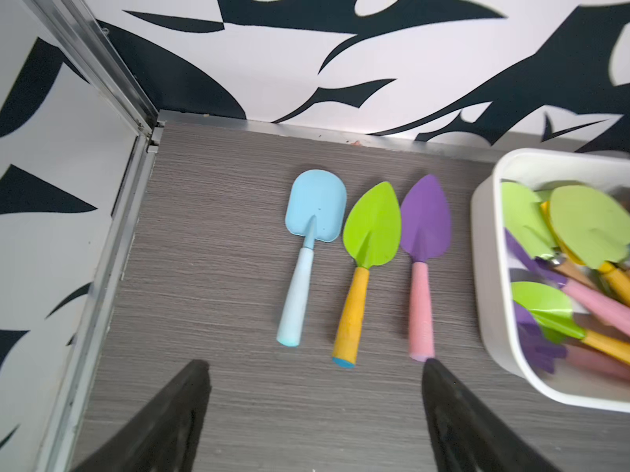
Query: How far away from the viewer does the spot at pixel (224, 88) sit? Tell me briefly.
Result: The spot at pixel (224, 88) sits 34.4 cm from the camera.
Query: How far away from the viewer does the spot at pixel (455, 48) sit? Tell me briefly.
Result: The spot at pixel (455, 48) sits 28.2 cm from the camera.
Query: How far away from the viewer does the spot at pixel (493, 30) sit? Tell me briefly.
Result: The spot at pixel (493, 30) sits 26.4 cm from the camera.
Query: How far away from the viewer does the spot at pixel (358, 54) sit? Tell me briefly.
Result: The spot at pixel (358, 54) sits 29.4 cm from the camera.
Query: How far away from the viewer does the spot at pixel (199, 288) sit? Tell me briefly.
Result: The spot at pixel (199, 288) sits 31.2 cm from the camera.
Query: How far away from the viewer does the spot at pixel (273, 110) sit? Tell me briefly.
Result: The spot at pixel (273, 110) sits 37.9 cm from the camera.
